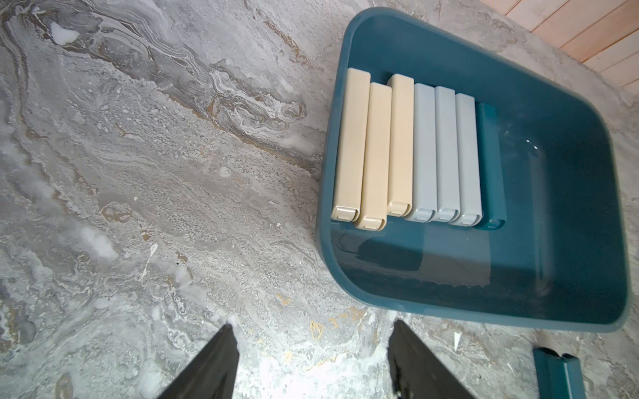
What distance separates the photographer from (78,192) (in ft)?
0.603

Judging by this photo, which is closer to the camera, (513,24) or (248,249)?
(248,249)

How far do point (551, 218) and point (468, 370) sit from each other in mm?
210

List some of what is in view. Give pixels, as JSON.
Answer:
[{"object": "storage box", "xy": [450, 311]}]

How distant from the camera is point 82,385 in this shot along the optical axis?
6.55 inches

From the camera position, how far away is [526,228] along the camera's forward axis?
0.294 meters

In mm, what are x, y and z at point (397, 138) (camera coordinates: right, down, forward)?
(83, -61, 225)

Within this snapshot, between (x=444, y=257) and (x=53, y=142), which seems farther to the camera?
(x=444, y=257)

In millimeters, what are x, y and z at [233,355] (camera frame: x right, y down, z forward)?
(-33, 58, 91)

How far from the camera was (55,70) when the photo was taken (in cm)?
19.3

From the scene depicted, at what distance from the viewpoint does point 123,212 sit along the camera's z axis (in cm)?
19.0

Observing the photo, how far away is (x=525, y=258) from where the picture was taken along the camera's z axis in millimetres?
287

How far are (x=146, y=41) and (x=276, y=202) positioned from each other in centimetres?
19.3

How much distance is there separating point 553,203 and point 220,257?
40.8cm

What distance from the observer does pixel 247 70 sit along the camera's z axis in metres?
0.238

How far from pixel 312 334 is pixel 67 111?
0.929ft

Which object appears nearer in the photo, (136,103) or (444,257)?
(136,103)

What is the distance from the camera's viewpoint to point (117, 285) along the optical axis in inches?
7.13
